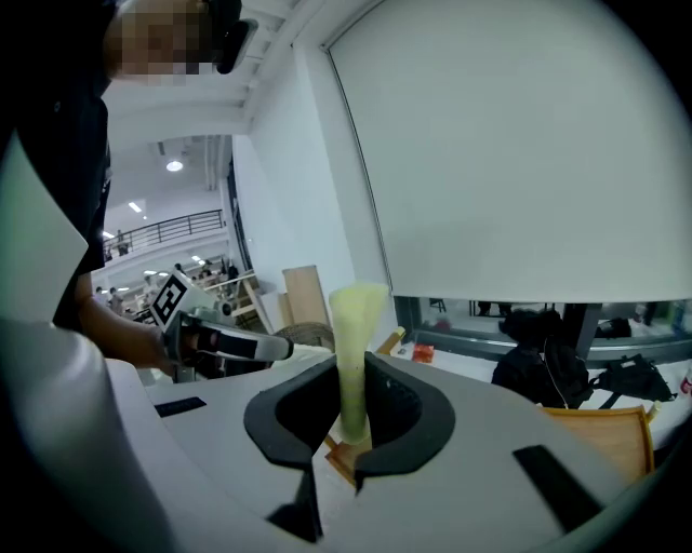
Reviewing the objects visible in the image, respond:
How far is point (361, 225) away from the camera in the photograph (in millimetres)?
738

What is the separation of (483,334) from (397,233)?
742 millimetres

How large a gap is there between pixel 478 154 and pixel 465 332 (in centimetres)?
89.3

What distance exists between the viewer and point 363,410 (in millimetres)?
91

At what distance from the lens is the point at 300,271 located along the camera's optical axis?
3.738ft

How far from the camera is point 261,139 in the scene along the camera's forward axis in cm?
114.7

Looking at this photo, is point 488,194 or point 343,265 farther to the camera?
point 343,265

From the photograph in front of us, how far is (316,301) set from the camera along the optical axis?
1.06m

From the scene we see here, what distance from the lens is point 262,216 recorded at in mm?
1529

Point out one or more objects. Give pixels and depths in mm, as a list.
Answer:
- cloth (354,323): 94 mm

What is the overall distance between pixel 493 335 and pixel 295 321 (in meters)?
1.52

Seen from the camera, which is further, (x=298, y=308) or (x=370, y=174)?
(x=298, y=308)

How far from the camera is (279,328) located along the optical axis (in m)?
1.64

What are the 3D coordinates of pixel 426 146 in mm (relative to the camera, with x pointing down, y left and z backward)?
(-507, -293, -513)

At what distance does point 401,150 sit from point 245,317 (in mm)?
2540

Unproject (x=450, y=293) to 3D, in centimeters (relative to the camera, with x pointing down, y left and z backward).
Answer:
(7.3, -40.8, -62.0)

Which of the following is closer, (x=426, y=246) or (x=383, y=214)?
(x=426, y=246)

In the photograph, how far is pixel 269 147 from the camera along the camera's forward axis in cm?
105.2
